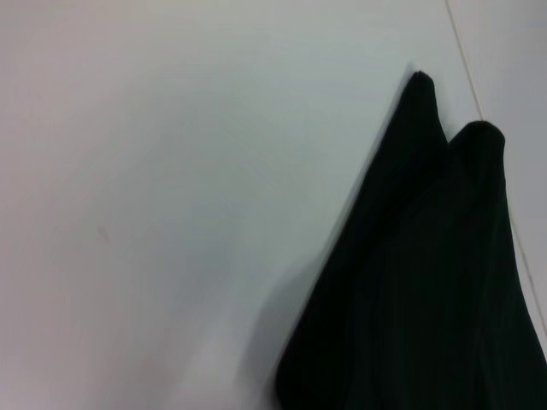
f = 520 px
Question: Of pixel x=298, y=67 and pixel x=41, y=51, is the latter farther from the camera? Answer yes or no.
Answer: no

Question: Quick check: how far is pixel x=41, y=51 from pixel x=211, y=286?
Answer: ~79 millimetres

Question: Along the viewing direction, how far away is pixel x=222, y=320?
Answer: ~163 millimetres

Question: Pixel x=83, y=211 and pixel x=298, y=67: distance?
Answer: ~105 millimetres

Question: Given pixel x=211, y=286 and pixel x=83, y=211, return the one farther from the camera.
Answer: pixel x=211, y=286

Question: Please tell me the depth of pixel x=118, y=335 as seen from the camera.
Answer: ~133 millimetres

